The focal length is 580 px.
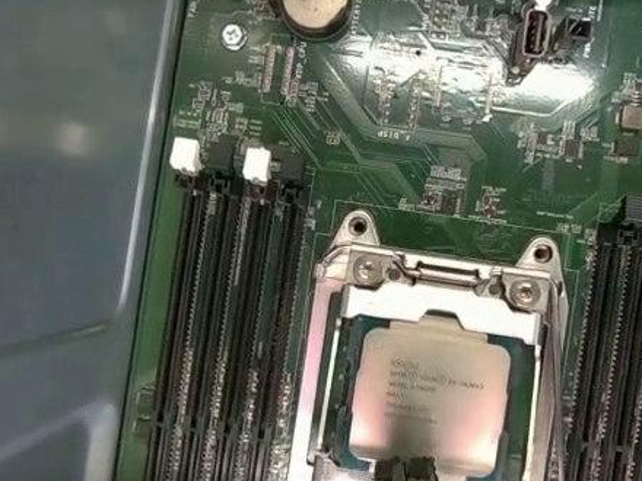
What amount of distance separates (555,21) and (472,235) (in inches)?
2.76

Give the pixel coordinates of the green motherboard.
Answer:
[387, 110]

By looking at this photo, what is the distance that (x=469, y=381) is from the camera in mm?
161

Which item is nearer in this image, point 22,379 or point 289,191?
point 22,379

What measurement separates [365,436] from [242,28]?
0.127 m

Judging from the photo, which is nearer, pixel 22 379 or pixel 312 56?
pixel 22 379

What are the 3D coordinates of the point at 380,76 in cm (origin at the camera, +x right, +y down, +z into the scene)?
(1.8, -5.0, 17.5)

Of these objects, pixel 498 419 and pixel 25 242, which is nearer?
pixel 25 242

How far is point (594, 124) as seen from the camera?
168mm

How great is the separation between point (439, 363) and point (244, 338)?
58 millimetres

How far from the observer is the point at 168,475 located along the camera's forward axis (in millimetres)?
178

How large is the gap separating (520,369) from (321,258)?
67mm

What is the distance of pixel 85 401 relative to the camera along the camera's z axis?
16.3 centimetres

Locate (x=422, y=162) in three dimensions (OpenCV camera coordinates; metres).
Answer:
(0.031, -0.024, 0.173)

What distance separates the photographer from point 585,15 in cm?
16.9

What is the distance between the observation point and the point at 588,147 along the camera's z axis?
6.62 inches

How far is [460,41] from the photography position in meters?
0.173

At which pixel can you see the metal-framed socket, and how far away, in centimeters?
(434, 276), 16.6 centimeters

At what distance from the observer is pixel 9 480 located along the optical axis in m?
0.137

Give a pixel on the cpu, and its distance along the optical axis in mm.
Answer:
(439, 384), 162 mm
